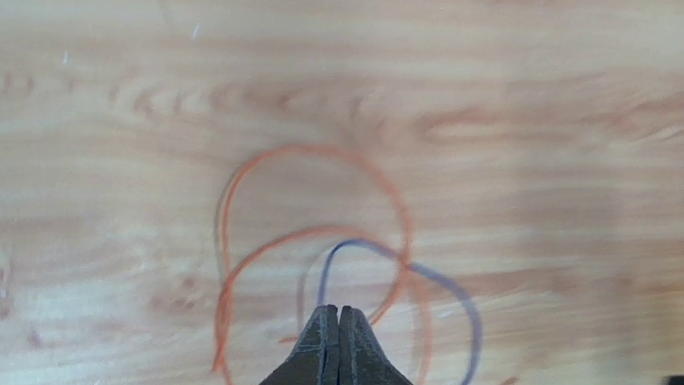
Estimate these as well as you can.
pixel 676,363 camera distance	16 inches
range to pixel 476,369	14 inches
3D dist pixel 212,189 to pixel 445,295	6 inches
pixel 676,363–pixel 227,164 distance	13 inches
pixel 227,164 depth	13 inches
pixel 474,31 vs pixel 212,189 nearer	Pixel 212,189
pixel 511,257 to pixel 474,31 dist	5 inches
